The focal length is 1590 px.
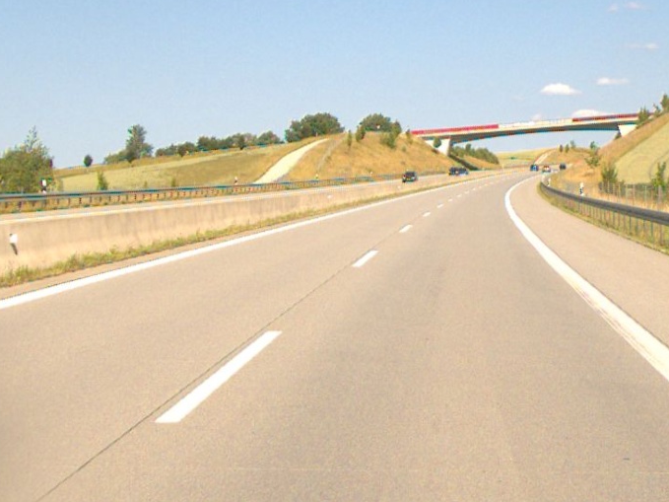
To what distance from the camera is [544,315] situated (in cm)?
1820

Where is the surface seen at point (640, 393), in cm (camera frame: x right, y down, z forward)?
(225, 100, 1160)

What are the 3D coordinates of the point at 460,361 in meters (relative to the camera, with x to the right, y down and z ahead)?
(1.08, 0.90, 13.55)

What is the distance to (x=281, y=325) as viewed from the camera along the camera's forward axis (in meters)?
16.8

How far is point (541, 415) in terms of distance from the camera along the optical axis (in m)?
10.4

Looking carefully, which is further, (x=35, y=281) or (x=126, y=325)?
(x=35, y=281)

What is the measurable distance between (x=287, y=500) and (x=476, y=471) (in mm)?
1193

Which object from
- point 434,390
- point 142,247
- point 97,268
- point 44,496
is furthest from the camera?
point 142,247

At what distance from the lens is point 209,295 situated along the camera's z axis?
69.0 ft

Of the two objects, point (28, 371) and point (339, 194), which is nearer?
point (28, 371)

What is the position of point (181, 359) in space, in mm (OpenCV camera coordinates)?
(-1276, 870, 13707)

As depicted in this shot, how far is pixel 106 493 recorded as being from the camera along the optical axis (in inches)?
311

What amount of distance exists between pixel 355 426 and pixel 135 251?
2153cm

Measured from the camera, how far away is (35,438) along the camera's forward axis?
9.69 metres

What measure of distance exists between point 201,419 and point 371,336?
537 centimetres

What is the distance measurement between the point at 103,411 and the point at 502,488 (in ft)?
11.9

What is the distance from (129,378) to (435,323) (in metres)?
5.33

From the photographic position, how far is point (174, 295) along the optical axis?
21001 mm

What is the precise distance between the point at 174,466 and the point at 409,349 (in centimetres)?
603

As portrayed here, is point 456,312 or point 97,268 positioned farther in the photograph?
point 97,268

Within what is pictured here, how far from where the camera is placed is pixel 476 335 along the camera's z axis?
15744mm

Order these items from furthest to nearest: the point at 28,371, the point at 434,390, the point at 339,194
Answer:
the point at 339,194 → the point at 28,371 → the point at 434,390

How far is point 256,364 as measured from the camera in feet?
43.8
